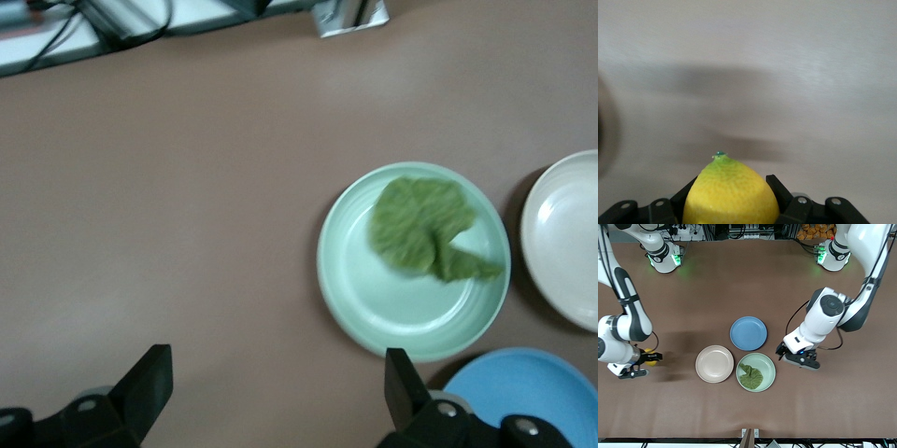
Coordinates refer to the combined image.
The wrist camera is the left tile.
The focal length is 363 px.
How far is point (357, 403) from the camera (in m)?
0.356
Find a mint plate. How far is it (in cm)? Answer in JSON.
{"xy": [338, 281], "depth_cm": 36.5}
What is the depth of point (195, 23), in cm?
40.6
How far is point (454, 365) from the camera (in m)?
0.373
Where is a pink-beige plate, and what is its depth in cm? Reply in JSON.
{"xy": [565, 238], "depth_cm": 40.5}
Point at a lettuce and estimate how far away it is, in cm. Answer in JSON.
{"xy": [417, 227], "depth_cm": 38.3}
